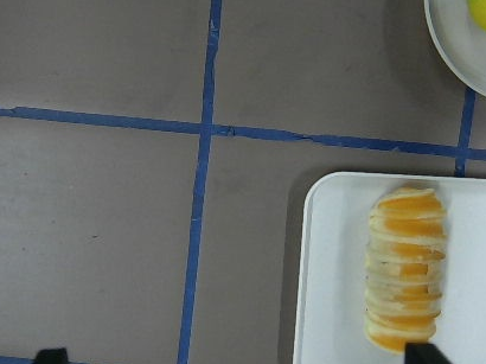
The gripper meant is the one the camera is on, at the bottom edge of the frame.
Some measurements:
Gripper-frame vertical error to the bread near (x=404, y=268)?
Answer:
It's 6.6cm down.
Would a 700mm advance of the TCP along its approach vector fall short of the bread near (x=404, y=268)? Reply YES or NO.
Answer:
NO
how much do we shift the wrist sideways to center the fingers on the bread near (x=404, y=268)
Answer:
From here, 17.1cm right.
